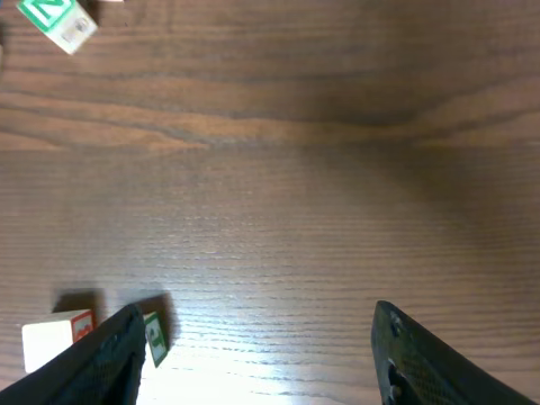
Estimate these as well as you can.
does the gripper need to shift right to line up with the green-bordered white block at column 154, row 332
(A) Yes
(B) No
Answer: B
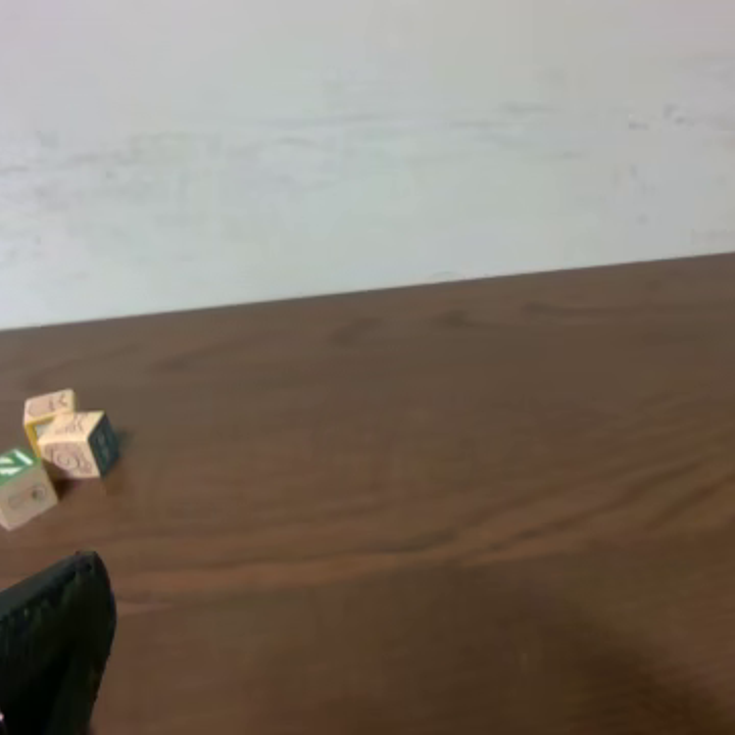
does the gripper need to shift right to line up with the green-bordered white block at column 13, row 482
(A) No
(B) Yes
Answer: A
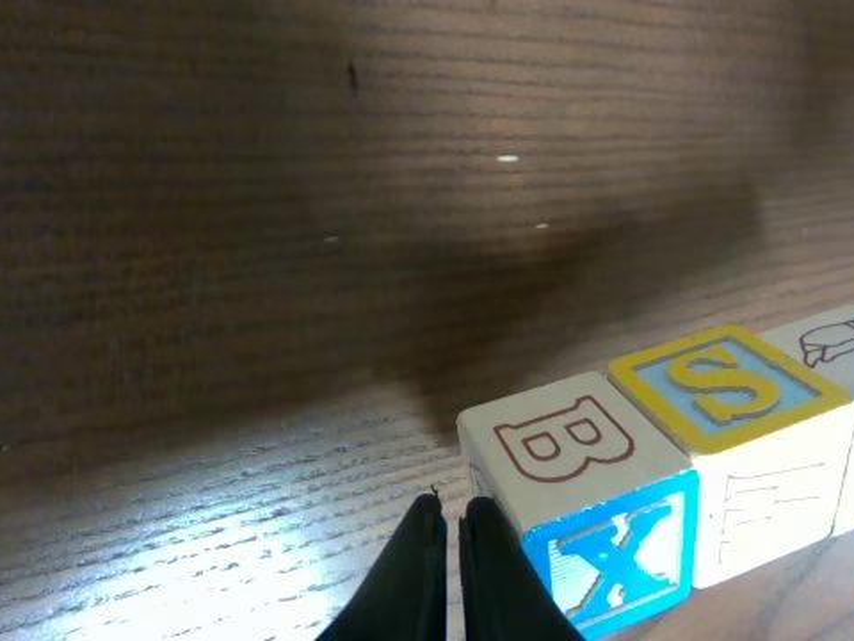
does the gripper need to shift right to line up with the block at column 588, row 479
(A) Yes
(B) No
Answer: A
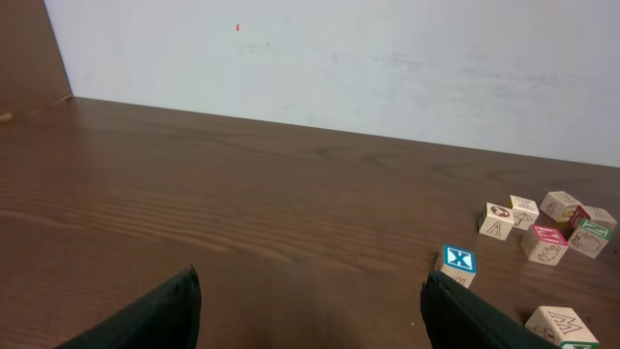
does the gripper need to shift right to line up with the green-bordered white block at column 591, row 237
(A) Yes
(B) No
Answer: A
